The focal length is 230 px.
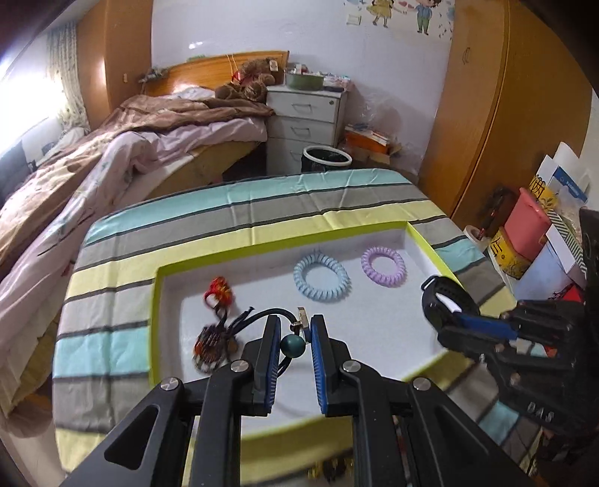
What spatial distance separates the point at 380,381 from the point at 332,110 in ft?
3.985

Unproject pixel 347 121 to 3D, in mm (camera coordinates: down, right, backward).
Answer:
(-933, 339, -1300)

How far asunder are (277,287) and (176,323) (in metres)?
0.101

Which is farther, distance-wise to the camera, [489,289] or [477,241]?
[477,241]

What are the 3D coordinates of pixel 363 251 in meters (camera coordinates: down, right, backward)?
(-0.012, 0.075, -0.253)

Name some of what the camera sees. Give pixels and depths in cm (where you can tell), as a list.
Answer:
- red ornament tie (219, 292)
- bin (325, 157)
- bed (112, 157): 42.6 cm
- blue spiral hair tie (321, 279)
- green bead (293, 345): 11.2 cm
- black wristband (441, 299)

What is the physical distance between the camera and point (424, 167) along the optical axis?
1296mm

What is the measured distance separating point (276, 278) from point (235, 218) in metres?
0.111

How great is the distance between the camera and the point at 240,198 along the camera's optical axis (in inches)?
12.30

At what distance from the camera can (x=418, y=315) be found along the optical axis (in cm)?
20.3

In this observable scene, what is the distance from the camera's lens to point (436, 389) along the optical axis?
6.0 centimetres

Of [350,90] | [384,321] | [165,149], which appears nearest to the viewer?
[384,321]

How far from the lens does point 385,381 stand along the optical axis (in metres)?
0.074

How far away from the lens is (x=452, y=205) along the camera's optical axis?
808 millimetres

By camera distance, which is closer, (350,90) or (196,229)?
(196,229)

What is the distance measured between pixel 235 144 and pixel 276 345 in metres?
1.067

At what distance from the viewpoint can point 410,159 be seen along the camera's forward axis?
1.394m

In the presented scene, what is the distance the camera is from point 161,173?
63.3 centimetres
